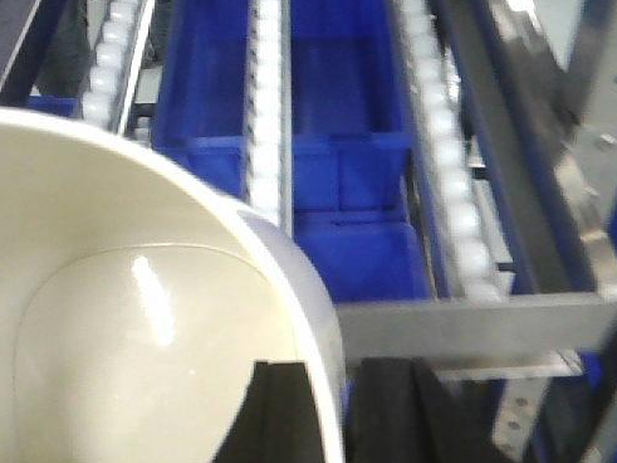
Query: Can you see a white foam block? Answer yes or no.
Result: no
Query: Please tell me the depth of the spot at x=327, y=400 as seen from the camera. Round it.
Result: 9 centimetres
